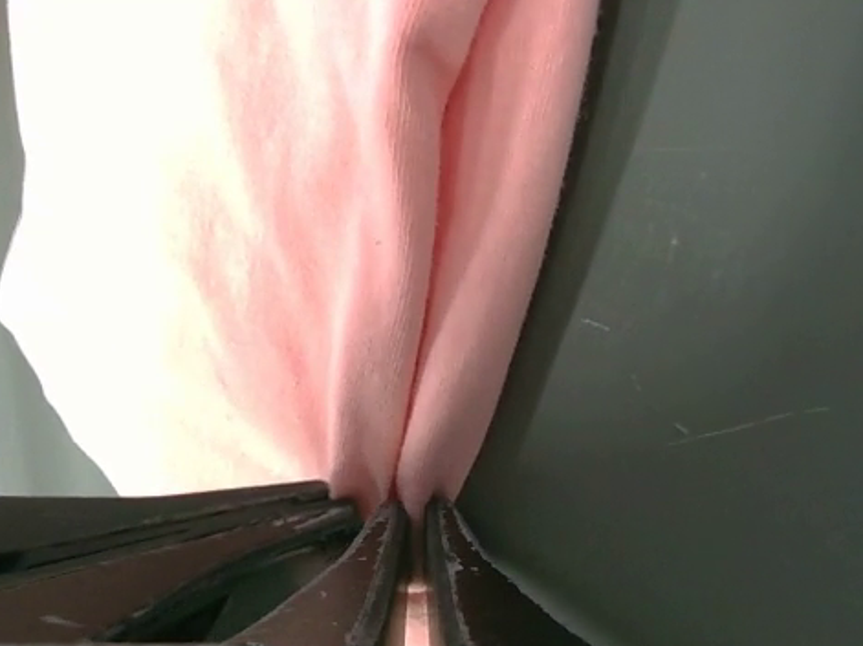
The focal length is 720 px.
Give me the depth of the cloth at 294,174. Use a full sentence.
The estimated depth of the cloth at 294,174 from the camera is 14.0 cm.
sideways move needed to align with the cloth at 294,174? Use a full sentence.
The off-center distance of the cloth at 294,174 from the gripper centerline is 2.4 cm to the left.
